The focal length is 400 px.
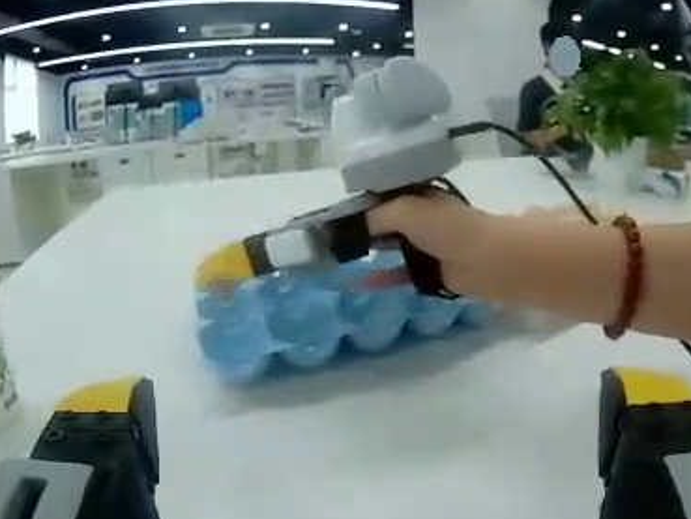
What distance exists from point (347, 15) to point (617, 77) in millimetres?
5362

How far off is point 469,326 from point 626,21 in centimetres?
619.2

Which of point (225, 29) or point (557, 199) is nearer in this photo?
point (557, 199)

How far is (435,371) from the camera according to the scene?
0.262 metres

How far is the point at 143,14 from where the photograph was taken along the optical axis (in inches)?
170.61

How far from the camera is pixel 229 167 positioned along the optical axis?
2.725m

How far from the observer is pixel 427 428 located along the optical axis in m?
0.212

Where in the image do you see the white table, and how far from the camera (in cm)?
[373, 506], 16.3 cm

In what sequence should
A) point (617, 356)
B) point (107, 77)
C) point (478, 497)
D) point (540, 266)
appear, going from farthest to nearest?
1. point (107, 77)
2. point (617, 356)
3. point (540, 266)
4. point (478, 497)

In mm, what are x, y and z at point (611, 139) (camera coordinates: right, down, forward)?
(591, -245, 710)

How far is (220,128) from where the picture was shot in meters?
2.774

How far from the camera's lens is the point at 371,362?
279 mm

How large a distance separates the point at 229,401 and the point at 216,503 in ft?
0.269

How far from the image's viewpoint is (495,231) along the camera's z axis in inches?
8.02

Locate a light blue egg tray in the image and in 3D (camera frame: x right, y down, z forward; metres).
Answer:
(317, 315), at (-0.019, 0.039, 0.274)

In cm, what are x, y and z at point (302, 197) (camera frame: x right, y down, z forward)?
(-8.7, -12.3, 78.9)

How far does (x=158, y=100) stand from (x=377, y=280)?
18.593 ft

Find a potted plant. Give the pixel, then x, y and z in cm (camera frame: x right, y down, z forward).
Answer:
(620, 98), at (60.7, -33.1, 66.6)

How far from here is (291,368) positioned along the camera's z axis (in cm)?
27.4

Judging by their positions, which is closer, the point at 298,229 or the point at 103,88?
the point at 298,229
